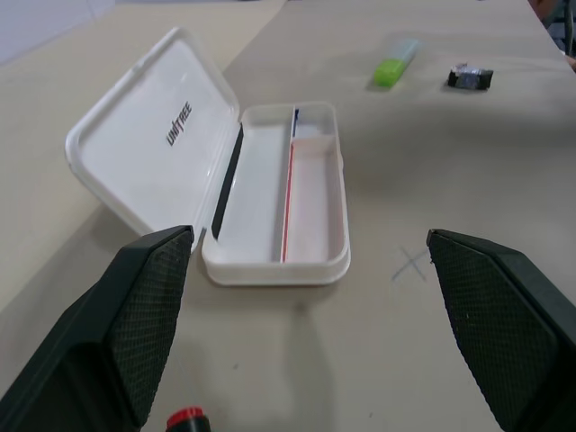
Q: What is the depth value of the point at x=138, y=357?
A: 2.6 inches
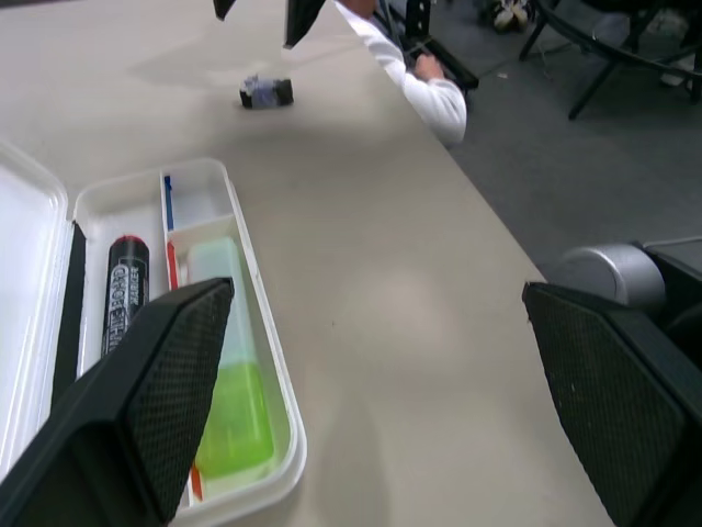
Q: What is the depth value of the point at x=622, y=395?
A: 2.7 inches
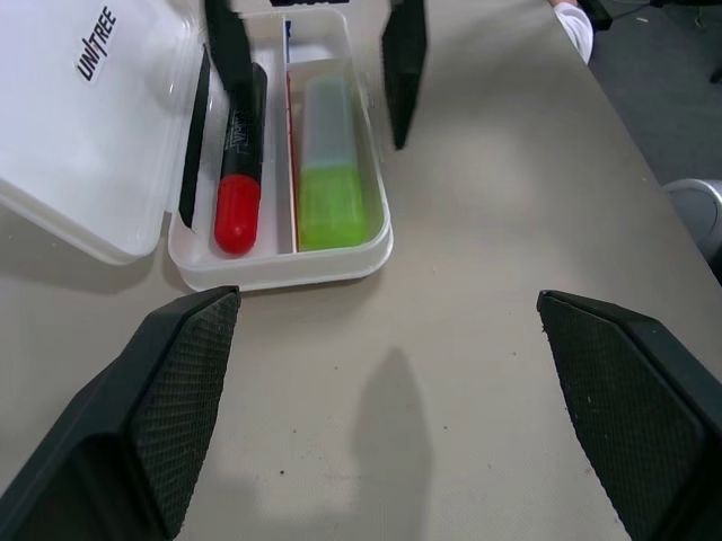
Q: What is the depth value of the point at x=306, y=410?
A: 5.8 inches
